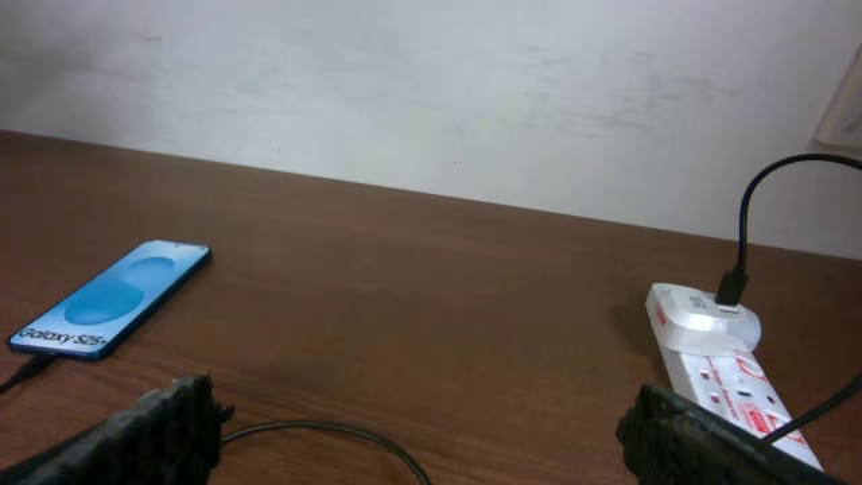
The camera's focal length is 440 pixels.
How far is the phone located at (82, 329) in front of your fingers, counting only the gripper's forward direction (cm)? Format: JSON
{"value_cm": 20.1}
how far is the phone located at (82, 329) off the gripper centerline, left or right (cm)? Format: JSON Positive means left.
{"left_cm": 26.6}
